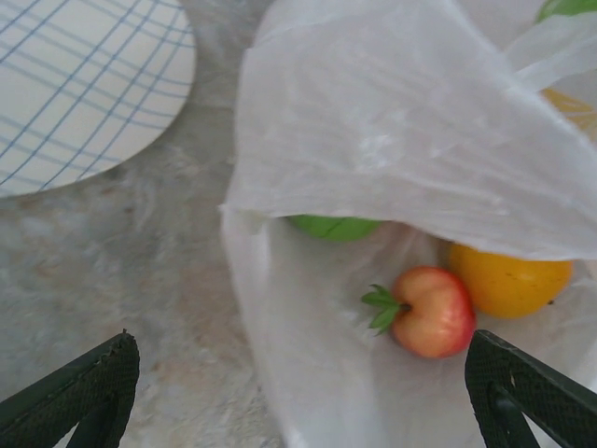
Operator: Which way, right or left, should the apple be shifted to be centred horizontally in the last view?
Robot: left
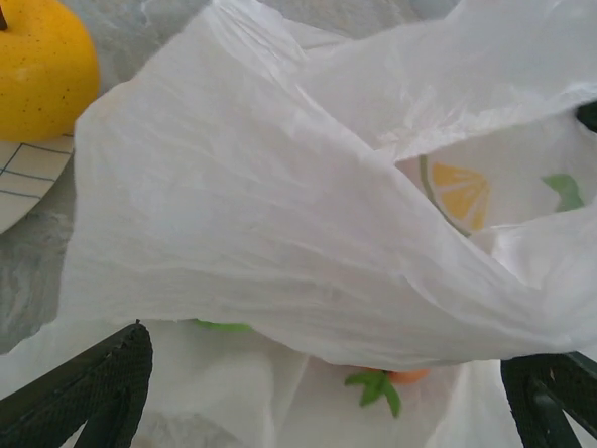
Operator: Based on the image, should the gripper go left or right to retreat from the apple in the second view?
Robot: right
